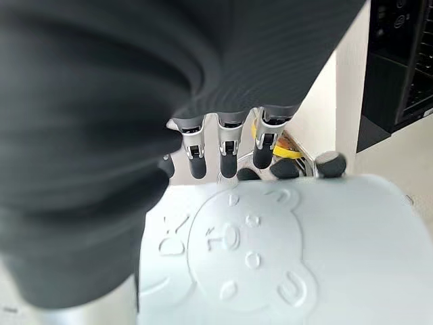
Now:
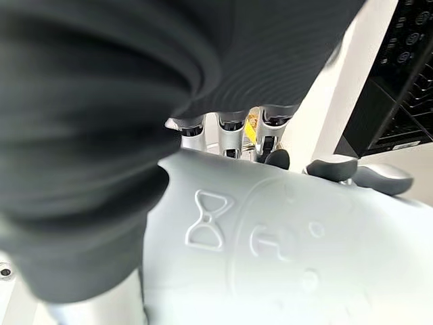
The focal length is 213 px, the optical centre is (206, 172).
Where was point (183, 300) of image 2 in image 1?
out of view
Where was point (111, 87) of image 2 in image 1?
on the gripper
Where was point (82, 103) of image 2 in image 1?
on the gripper
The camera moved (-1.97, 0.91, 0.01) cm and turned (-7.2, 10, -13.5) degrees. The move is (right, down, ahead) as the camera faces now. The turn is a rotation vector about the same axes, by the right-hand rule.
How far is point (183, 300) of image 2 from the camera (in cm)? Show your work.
Same point in image 1: out of view, so can't triangulate
Estimated depth ≈ 7.5 cm
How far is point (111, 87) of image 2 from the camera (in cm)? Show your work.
Same point in image 1: it moves with the camera, so can't triangulate
Estimated depth ≈ 4.6 cm
